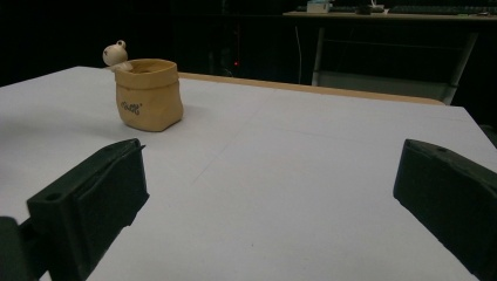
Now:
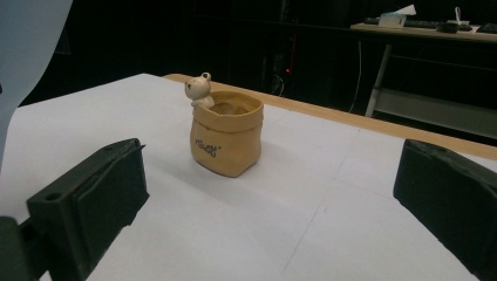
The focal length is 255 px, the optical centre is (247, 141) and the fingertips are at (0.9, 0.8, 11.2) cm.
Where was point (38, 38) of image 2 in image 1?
out of view
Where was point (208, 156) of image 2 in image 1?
[133, 115]
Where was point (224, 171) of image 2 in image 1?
[149, 127]
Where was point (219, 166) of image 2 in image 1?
[144, 123]
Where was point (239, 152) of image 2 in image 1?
[159, 107]
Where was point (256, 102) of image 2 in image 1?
[171, 64]
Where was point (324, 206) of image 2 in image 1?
[233, 142]
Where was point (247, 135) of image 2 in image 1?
[165, 91]
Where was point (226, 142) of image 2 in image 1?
[146, 98]
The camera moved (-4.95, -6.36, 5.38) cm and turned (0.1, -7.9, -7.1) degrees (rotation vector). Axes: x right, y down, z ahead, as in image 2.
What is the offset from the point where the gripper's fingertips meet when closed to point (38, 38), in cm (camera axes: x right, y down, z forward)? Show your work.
In image 1: out of view, so can't triangulate
Depth by eye ≈ 13.4 cm
Right of the camera = (x - centre x) · depth / focal length = (38 - 247) · 13.4 / 255 = -11.0 cm
Down from the camera = (y - centre y) · depth / focal length = (38 - 141) · 13.4 / 255 = -5.4 cm
From the fingertips = (right, down, depth) - fingertips = (-11.0, -5.4, 13.4) - (0.9, 0.8, 11.2) = (-11.9, -6.2, 2.2) cm
Is that point where the fingertips would close? no
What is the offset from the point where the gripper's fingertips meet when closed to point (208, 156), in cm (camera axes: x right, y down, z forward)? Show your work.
In image 1: (133, 115)
Lens distortion: small
Corrected for the turn = (133, 115) rotated by (-0.1, 7.9, 7.1) degrees = (177, 106)
Parallax in y = 106 - 156 = -50 px
Pixels from centre = 106 - 141 = -35 px
Depth = (focal length · move down - pixels from centre · move ahead) / parallax = (255 · (-6.36) - (-35) · 5.38) / (-50) = (-1621.8 - (-188.3)) / (-50) = -1433.5 / (-50) = 28.7 cm
Right of the camera = (x - centre x) · depth / focal length = (208 - 247) · 28.7 / 255 = -4.4 cm
Down from the camera = (y - centre y) · depth / focal length = (156 - 141) · 28.7 / 255 = 1.7 cm
From the fingertips = (right, down, depth) - fingertips = (-4.4, 1.7, 28.7) - (0.9, 0.8, 11.2) = (-5.3, 0.9, 17.5) cm
Is that point where the fingertips would close? no
